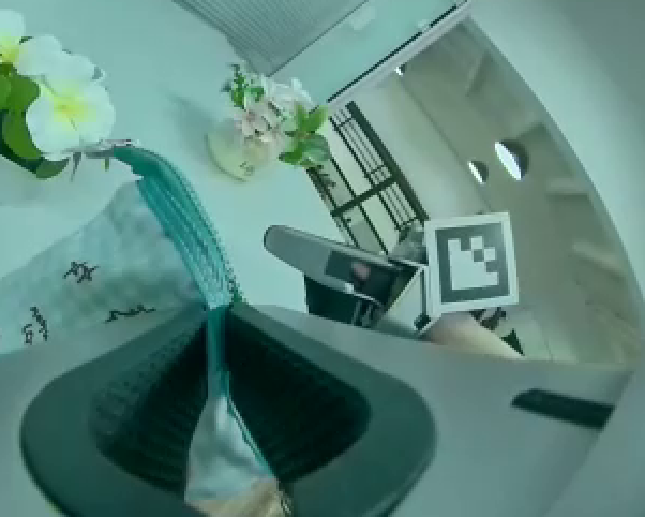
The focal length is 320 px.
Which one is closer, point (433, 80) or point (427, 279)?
point (427, 279)

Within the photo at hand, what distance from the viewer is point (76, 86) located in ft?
0.425

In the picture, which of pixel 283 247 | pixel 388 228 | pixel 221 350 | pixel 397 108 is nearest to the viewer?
pixel 221 350

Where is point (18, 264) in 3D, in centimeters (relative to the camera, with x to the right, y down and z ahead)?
(-22.3, 2.3, 18.2)

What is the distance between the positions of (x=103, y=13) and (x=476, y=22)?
2.711 metres

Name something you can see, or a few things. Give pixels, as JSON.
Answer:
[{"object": "teal fabric", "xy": [172, 232]}]

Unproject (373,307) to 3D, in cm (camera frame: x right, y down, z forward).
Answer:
(4.0, 3.8, 27.0)

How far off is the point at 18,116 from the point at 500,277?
32.2cm

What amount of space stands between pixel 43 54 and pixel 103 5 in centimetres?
51.1

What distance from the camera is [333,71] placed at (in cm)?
196.4

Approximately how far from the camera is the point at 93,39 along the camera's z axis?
0.329 metres

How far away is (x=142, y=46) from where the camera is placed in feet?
1.483

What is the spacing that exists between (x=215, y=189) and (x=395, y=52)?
2254 mm

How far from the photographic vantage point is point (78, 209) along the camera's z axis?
0.247 metres

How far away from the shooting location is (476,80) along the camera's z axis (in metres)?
3.701

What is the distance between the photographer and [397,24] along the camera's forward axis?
182.0 centimetres

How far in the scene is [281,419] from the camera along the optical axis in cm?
10.2
